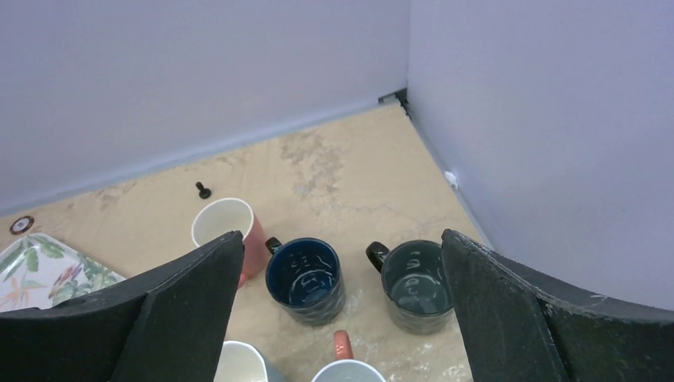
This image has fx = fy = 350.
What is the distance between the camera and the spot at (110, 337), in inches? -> ~2.6 in
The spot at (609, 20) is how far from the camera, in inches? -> ~10.0 in
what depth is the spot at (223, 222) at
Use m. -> ~0.477 m
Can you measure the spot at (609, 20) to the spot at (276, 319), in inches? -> ~18.2 in
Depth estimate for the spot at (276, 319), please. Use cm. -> ~46.1 cm
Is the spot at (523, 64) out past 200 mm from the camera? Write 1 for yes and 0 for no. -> 1
